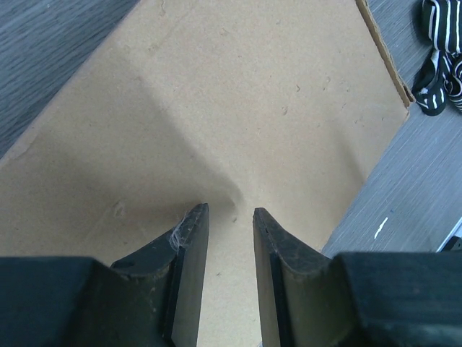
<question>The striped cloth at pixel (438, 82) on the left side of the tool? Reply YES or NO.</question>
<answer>NO</answer>
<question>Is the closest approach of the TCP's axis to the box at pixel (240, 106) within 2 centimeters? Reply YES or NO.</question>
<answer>NO</answer>
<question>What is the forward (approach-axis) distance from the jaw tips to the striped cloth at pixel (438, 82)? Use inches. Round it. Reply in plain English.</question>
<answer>Along the tool axis, the striped cloth at pixel (438, 82) sits beyond the tool tip by 8 inches.</answer>
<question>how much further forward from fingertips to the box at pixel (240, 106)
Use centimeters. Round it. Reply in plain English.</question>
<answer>The box at pixel (240, 106) lies ahead of the gripper tips, along the gripper axis, by 4 centimeters.</answer>
